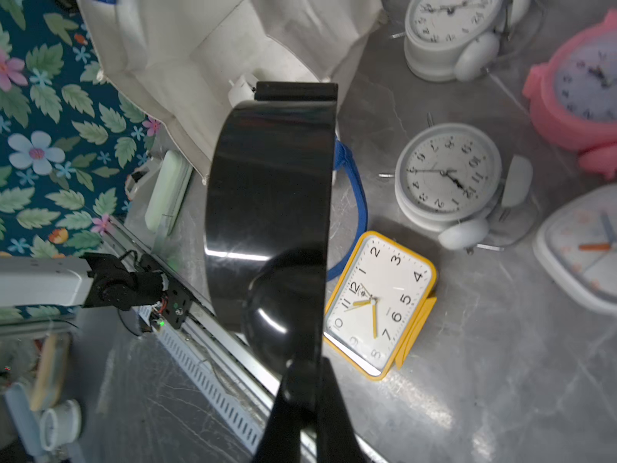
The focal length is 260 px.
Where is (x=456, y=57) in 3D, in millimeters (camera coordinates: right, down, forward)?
(185, -204, 326)

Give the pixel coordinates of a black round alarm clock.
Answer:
[270, 201]

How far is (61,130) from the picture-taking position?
0.569 m

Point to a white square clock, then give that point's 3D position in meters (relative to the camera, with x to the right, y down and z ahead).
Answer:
[600,247], at (0.266, 0.014, 0.245)

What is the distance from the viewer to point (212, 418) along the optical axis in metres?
0.435

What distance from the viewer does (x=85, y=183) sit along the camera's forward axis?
25.28 inches

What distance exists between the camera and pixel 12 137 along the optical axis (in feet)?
1.695

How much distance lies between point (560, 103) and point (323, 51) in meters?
0.239

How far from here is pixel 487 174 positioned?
0.920ft

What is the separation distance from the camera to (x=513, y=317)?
28.8cm

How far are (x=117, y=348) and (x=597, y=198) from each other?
2.723 feet

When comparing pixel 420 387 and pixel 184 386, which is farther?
pixel 184 386

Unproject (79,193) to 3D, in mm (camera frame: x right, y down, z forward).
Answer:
(-590, -91, 642)

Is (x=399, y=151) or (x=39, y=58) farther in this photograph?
(x=39, y=58)

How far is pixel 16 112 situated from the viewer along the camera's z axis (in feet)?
1.659

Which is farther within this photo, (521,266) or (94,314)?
(94,314)

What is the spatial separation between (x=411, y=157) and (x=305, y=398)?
0.984 ft

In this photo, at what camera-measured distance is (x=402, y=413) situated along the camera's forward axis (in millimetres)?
318

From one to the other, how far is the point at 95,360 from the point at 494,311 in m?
0.812
